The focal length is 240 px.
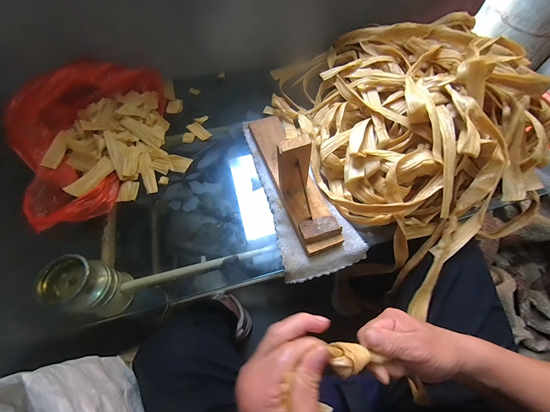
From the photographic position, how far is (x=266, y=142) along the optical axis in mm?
438

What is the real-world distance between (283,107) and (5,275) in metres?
0.601

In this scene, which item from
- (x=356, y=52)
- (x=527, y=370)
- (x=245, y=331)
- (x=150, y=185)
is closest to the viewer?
(x=527, y=370)

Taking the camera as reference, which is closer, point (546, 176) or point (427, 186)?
point (427, 186)

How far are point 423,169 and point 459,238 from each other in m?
0.122

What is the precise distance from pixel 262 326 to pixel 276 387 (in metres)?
0.563

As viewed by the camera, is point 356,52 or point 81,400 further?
point 356,52

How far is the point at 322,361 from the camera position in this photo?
204 mm

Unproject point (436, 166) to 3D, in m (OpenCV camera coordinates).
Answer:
(0.227, -0.056, 0.339)

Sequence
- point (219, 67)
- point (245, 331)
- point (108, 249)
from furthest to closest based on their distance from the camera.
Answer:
1. point (245, 331)
2. point (219, 67)
3. point (108, 249)

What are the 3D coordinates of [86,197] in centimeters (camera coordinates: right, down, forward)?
(-29.6, -1.3, 37.7)

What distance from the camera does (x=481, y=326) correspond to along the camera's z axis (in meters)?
0.338

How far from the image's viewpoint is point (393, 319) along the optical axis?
0.827 ft

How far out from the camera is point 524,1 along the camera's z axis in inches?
42.39

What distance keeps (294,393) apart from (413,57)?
55.4cm

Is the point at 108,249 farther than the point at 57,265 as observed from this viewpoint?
Yes

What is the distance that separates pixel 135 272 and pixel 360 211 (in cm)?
74.1

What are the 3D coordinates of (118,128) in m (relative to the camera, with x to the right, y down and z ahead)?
(-0.294, -0.146, 0.451)

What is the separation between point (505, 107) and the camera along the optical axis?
36.6 cm

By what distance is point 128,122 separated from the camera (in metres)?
0.454

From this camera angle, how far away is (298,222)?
364mm

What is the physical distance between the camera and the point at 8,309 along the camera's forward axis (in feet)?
1.381

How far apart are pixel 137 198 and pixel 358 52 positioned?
53.3 centimetres
